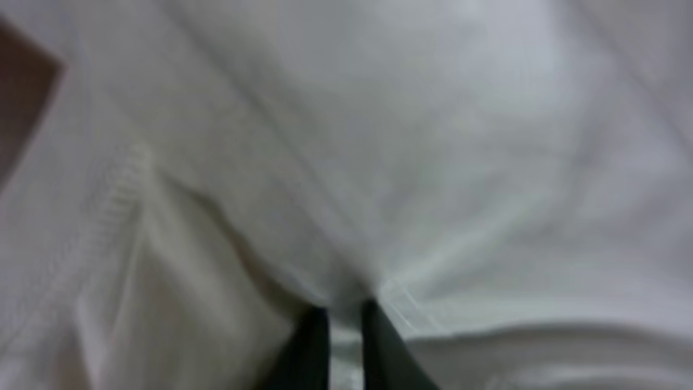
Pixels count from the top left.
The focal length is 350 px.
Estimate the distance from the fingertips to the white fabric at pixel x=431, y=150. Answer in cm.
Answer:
5.4 cm.
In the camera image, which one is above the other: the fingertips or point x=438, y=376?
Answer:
The fingertips.
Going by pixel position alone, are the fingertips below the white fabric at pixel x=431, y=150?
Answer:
Yes.
